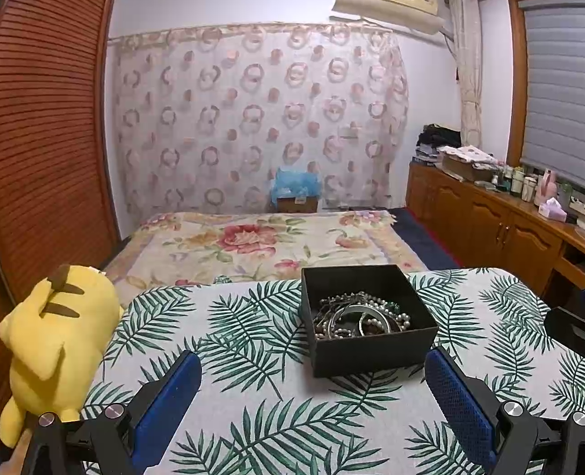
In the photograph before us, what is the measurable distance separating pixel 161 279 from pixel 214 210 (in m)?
1.33

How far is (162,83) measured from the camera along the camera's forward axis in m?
1.72

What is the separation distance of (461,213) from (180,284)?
167.6 centimetres

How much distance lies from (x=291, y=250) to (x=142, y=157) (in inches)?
61.52

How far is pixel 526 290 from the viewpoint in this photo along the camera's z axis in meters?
0.38

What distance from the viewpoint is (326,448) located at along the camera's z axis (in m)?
0.18

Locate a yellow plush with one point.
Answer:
(56, 341)

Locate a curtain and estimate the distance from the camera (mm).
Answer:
(260, 114), 1950 mm

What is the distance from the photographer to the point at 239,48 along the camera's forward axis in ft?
5.63

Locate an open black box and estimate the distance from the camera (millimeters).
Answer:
[367,320], 303 millimeters

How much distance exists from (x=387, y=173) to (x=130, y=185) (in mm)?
2091

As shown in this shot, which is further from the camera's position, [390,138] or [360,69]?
[390,138]

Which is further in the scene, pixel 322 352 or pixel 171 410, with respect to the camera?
pixel 322 352

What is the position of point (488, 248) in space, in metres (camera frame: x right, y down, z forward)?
(1.143, 0.032, 1.354)

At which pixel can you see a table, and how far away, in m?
[269, 441], 0.191 m

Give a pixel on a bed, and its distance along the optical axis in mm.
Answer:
(260, 241), 1223 mm

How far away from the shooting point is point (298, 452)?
0.593 feet

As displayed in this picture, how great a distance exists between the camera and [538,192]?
1.15 metres

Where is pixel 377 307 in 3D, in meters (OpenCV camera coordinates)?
(0.102, 0.084, 0.318)

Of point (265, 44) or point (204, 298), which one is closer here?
point (204, 298)

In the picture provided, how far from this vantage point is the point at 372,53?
71.22 inches

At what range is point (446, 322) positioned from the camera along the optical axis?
324 millimetres
